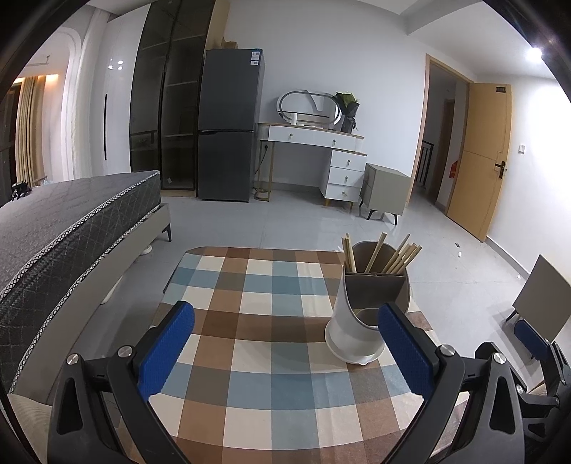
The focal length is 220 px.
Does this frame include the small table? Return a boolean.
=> true
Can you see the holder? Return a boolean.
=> true
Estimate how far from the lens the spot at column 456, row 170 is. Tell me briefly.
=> 229.3 cm, roughly.
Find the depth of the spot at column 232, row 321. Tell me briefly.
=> Maybe 38.4 cm.
